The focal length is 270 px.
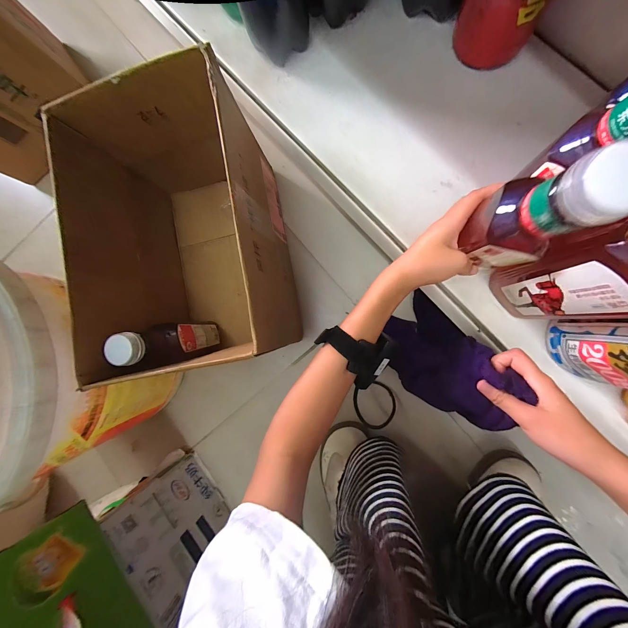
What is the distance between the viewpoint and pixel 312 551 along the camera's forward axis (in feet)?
0.49

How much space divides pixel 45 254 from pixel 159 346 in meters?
0.54

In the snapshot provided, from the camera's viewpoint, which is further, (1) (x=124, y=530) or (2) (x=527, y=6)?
(1) (x=124, y=530)

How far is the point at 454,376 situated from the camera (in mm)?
320

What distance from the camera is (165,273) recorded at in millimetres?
493

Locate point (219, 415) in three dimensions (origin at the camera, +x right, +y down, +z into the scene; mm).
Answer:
(-186, 199, 529)

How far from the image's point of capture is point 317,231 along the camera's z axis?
1.656 ft

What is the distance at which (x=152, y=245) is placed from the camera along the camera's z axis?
1.548 ft

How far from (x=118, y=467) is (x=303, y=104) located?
73.9cm

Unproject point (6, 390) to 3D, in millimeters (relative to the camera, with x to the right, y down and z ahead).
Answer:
(-286, 71, 250)

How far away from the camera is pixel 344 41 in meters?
0.38

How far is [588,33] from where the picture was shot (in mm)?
310

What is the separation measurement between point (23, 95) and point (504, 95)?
0.78 meters

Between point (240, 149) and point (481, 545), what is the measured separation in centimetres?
55.1

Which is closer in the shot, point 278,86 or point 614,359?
point 614,359

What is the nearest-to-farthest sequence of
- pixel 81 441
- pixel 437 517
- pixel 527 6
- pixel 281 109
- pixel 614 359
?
pixel 614 359 → pixel 527 6 → pixel 81 441 → pixel 281 109 → pixel 437 517

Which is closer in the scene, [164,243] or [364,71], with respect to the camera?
[364,71]

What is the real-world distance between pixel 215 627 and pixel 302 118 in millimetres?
509

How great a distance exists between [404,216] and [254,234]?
0.20 metres

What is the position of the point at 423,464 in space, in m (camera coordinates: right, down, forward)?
(0.189, 0.260, 0.465)

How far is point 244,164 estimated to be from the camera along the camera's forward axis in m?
0.35

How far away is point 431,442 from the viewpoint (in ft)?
1.51

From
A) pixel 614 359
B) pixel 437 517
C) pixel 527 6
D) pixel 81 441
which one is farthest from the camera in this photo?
pixel 437 517
